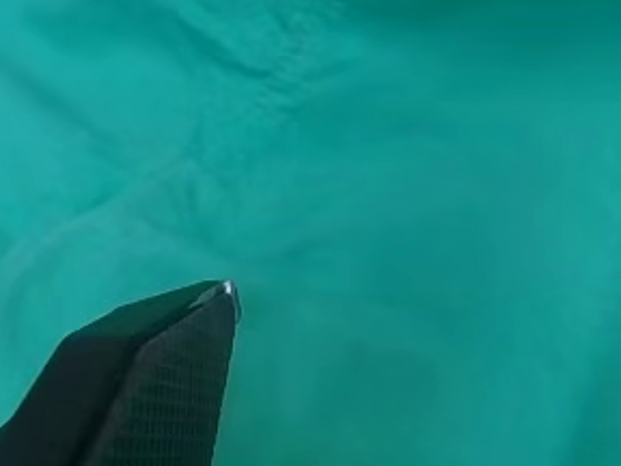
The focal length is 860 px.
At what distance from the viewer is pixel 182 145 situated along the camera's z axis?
0.182 meters

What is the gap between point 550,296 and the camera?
0.164 meters

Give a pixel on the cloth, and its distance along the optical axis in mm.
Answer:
[527,100], 182 mm

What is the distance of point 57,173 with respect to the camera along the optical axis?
18.0cm

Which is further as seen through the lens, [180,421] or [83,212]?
[83,212]

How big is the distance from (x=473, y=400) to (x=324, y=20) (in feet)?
0.280

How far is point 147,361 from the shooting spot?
8.0cm

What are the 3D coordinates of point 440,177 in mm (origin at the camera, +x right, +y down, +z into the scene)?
(27, -11, 176)

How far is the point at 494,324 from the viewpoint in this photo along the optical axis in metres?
0.162

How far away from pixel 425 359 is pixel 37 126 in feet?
0.301

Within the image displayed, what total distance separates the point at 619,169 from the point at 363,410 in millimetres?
75

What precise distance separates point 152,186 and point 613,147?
97mm

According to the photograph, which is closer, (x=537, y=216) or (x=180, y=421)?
(x=180, y=421)

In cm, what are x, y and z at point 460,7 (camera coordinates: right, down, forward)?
(3.2, -4.8, 17.9)

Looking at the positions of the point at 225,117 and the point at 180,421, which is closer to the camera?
the point at 180,421

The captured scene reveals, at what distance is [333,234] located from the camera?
0.569ft

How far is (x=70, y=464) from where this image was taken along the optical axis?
0.220ft

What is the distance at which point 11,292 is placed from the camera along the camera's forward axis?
6.38 inches
